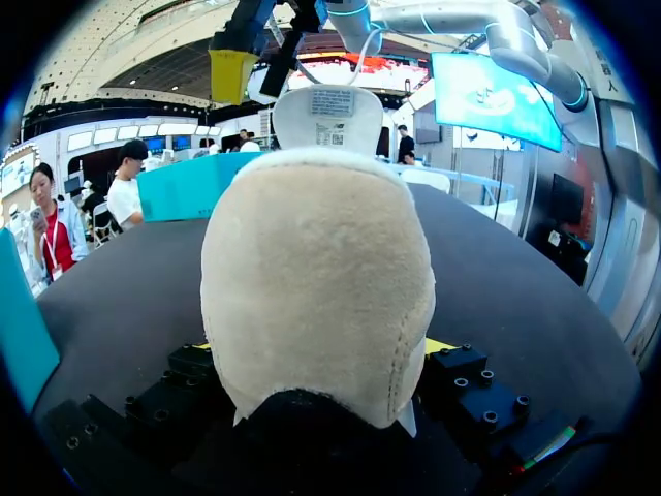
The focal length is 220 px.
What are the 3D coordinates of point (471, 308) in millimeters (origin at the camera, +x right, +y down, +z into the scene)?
(133, 51, 167)

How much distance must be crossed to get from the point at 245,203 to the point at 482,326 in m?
0.20

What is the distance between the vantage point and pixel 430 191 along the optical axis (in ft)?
2.41

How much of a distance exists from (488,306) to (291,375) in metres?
0.20

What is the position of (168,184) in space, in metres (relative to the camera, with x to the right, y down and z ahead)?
(-0.376, -0.162, 0.397)

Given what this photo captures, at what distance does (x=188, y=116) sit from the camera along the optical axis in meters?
5.32

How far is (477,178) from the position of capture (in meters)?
1.84

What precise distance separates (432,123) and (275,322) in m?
6.46

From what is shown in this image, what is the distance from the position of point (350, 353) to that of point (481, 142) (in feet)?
14.64

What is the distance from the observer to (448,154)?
4290 mm

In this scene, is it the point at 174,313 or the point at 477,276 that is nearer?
the point at 174,313

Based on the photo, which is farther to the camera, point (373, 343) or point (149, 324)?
point (149, 324)

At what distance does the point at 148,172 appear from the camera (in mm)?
385

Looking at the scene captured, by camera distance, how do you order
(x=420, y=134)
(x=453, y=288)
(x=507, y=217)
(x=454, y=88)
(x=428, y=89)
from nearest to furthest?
1. (x=453, y=288)
2. (x=454, y=88)
3. (x=507, y=217)
4. (x=428, y=89)
5. (x=420, y=134)

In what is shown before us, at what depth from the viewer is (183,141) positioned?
5.26 metres

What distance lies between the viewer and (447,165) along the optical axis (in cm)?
441.1

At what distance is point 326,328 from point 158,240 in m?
0.43

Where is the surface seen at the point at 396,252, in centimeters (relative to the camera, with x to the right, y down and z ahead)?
(1.6, 0.0, 5.1)

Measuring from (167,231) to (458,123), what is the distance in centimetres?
176.6

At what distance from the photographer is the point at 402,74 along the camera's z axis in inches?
174.63

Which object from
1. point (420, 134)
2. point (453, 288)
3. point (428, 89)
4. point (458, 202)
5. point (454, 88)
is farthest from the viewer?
point (420, 134)

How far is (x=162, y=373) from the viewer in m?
0.10

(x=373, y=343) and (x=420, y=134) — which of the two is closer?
(x=373, y=343)
